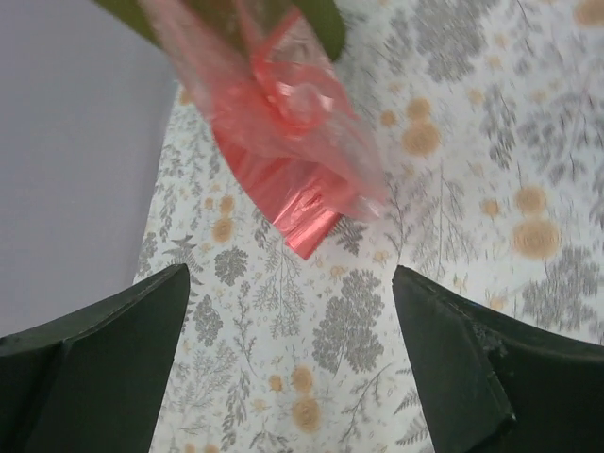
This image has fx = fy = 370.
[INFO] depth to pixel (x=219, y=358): 0.530m
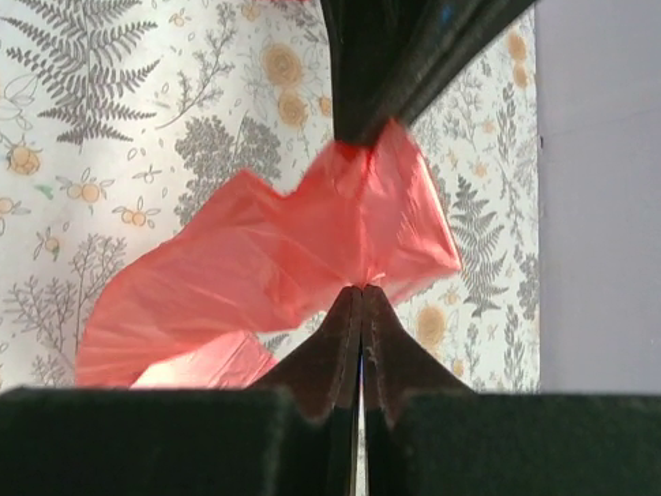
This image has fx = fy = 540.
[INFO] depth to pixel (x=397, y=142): 0.144m
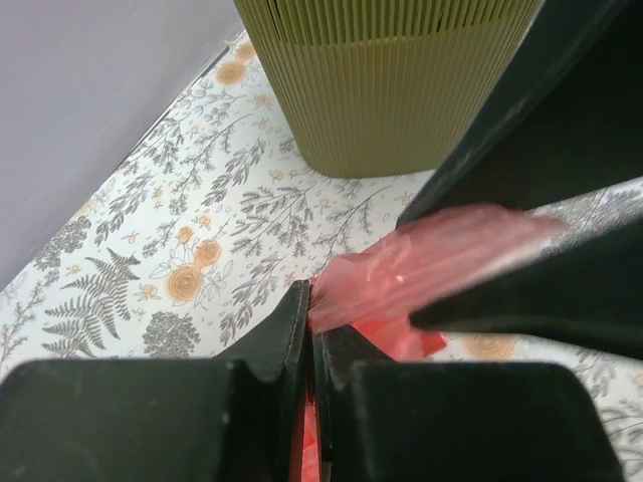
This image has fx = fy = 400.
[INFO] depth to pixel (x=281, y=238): 0.433m
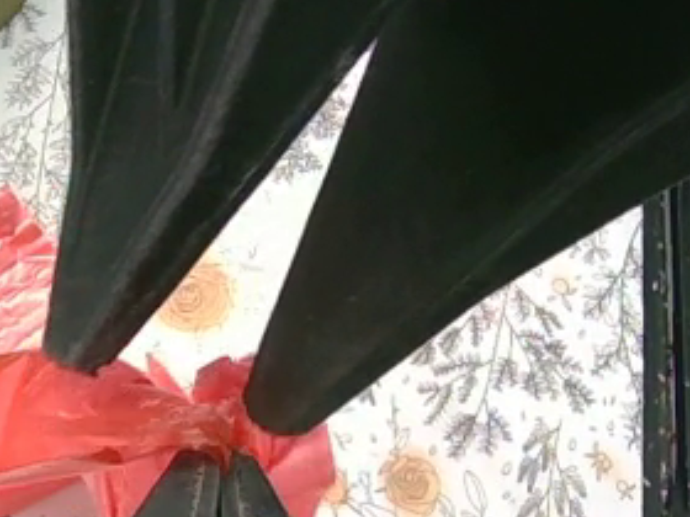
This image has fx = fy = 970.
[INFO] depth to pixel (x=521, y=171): 0.127m
